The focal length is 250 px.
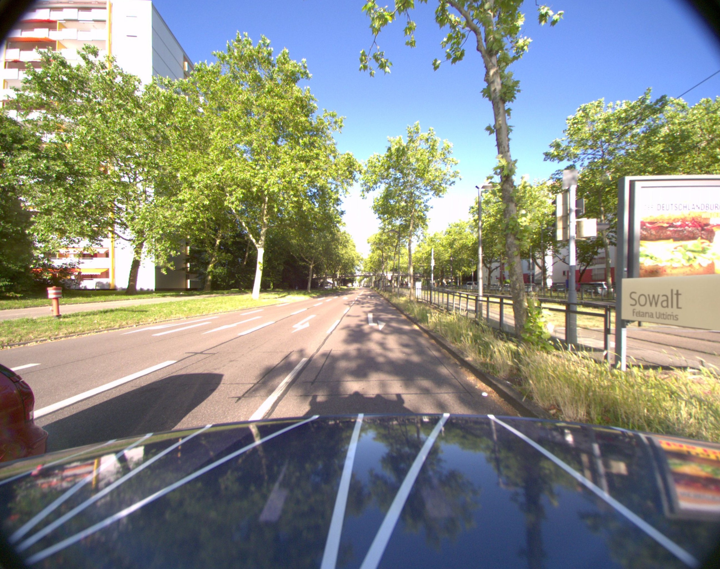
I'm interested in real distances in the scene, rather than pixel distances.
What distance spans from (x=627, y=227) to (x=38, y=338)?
14532 millimetres

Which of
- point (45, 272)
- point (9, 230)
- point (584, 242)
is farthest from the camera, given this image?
point (45, 272)

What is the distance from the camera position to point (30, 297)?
14.3 m

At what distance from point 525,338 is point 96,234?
22074 millimetres

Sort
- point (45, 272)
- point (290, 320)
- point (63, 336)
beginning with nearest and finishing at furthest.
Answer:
point (63, 336) → point (290, 320) → point (45, 272)

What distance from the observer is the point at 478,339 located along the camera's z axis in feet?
21.6

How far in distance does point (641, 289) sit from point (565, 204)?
132 inches

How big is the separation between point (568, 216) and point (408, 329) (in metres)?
5.43

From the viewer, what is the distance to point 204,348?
7.33 metres

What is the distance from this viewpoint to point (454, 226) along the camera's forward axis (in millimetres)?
41503

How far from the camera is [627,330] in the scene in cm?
325

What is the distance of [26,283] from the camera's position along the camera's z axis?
14.5m

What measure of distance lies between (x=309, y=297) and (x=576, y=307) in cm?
2871

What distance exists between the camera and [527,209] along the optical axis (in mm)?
4212

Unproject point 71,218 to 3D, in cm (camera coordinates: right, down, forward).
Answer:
(-1590, -377, 1385)

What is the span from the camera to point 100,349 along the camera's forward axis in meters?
7.38

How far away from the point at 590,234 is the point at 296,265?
57.3 metres

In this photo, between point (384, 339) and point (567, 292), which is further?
point (384, 339)

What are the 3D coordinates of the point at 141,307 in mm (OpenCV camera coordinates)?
(-12321, 1101, 14166)

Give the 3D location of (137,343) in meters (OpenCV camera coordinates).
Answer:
(-7.12, 1.79, 8.06)

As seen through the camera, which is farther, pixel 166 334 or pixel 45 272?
pixel 45 272

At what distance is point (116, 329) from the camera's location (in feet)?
32.6

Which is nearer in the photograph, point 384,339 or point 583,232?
point 583,232
